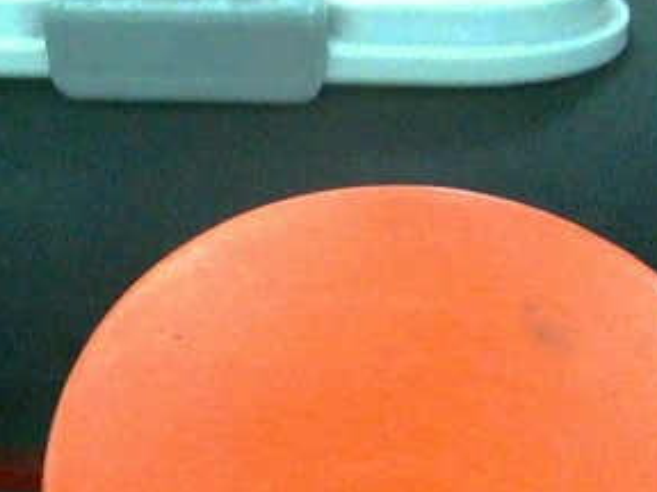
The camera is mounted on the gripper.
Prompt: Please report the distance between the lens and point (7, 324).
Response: Approx. 207 mm.

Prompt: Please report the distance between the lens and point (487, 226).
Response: Approx. 68 mm.

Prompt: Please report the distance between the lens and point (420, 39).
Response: Approx. 225 mm.

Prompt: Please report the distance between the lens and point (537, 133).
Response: Approx. 219 mm.

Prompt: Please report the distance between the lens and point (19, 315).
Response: Approx. 206 mm.

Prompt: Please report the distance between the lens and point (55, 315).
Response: Approx. 205 mm.

